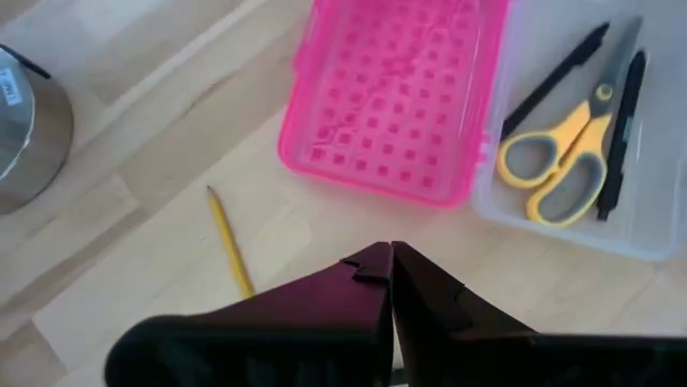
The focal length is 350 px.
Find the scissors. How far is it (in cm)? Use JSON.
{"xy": [568, 161], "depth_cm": 24.7}
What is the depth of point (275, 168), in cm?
25.4
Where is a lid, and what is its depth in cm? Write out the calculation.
Position in the image: (396, 97)
Edge pixels: (294, 70), (489, 106)
Span in pixels = √((489 - 294)² + (106 - 70)²) = 198 px
Real span ≈ 13.7 cm
Distance = focal length × real span / span in pixels = 350 × 13.7 / 198 = 24.2 cm
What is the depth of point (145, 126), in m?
0.26
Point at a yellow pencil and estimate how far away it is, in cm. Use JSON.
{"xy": [230, 241], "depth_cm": 24.3}
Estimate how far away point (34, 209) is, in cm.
24.7
